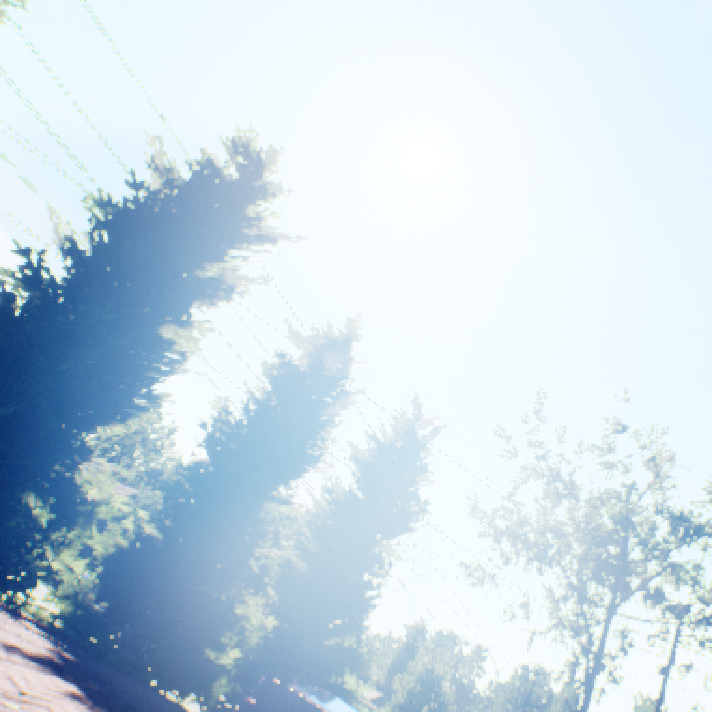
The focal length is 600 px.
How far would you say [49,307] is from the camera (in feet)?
40.2

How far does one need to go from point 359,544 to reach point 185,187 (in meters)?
12.2

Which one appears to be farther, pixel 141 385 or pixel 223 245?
pixel 223 245

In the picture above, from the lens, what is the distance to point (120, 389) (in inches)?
479

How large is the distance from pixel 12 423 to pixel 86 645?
14.0 feet

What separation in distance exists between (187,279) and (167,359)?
1663 millimetres

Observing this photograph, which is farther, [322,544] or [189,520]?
[322,544]

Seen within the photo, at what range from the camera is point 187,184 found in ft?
42.8

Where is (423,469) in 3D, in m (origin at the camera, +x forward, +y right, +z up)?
(20.51, 2.45, -4.04)

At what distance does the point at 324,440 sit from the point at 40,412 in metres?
7.06

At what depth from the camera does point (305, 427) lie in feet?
52.6

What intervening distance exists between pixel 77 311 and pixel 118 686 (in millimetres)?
7200

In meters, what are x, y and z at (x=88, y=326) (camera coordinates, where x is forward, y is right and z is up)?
(11.03, -4.51, 0.46)

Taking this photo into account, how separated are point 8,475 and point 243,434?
5.74 m

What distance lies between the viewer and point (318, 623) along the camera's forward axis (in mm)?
17634

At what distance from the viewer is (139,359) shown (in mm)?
12156

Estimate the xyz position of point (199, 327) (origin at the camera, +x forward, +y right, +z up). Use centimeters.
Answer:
(1213, -294, 49)

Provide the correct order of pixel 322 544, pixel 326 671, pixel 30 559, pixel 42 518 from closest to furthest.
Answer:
pixel 42 518 < pixel 30 559 < pixel 326 671 < pixel 322 544

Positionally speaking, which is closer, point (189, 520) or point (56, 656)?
point (56, 656)

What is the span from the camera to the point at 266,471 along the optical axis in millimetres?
15533

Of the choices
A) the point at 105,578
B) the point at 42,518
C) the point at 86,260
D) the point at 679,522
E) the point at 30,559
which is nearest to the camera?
the point at 42,518

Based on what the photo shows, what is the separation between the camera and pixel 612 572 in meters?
31.4

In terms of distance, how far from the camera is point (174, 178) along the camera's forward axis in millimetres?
13227
